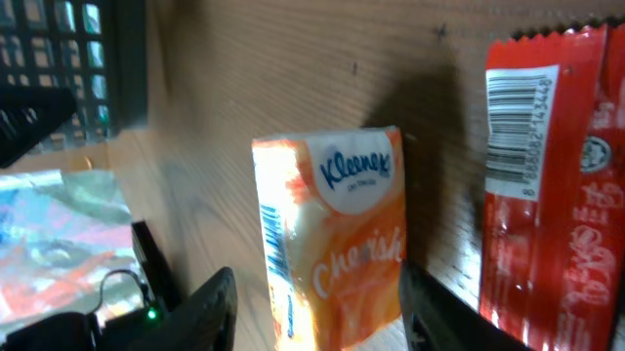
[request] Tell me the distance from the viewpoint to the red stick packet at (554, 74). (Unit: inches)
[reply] about 2.9 inches
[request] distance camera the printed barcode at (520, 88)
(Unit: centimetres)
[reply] about 7.7 centimetres
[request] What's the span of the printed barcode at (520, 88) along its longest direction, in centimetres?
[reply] about 3.2 centimetres
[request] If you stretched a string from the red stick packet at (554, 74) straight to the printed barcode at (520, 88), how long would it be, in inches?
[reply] about 0.3 inches
